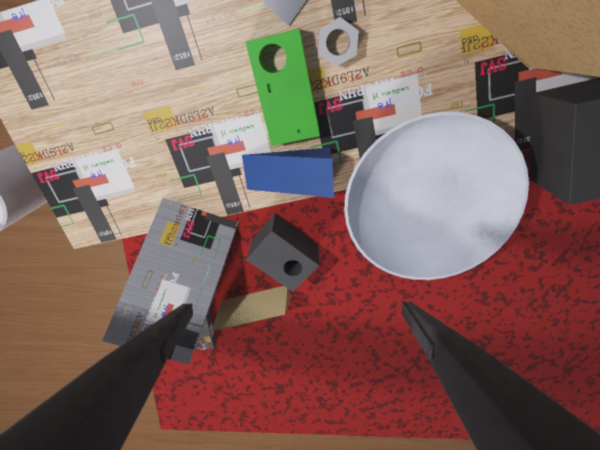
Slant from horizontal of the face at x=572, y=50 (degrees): 90
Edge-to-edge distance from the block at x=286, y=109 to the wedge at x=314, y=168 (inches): 0.5
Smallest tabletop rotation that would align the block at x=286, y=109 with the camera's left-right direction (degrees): 78
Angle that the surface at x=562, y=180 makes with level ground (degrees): 90
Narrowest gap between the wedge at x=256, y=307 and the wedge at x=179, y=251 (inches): 0.5
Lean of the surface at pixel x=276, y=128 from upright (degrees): 90
